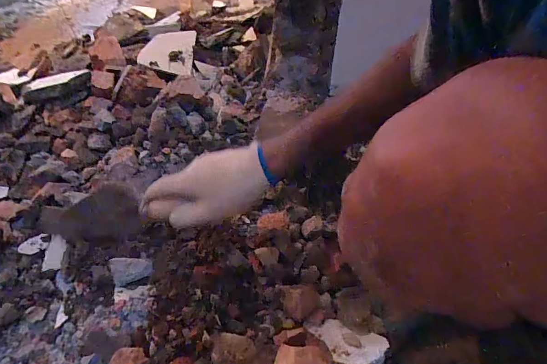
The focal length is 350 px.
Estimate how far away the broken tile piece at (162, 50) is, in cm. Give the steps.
Opposite edges: (137, 56), (193, 55)
Actual size ≈ 13.8 cm
Apparent size = √((193 - 137)² + (56 - 55)²) = 56 px
Distance = focal length × actual size / apparent size = 350 × 13.8 / 56 = 86.2 cm
